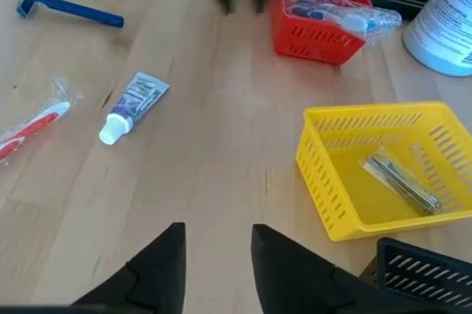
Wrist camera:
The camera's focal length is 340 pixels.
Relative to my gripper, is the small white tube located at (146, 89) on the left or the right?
left
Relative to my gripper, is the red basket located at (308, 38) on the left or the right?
right
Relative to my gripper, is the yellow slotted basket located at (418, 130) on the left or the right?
right
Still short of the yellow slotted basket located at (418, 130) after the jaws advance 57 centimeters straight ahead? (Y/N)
N
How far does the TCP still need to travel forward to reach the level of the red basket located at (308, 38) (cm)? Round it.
32
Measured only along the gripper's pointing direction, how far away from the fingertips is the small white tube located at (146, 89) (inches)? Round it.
10
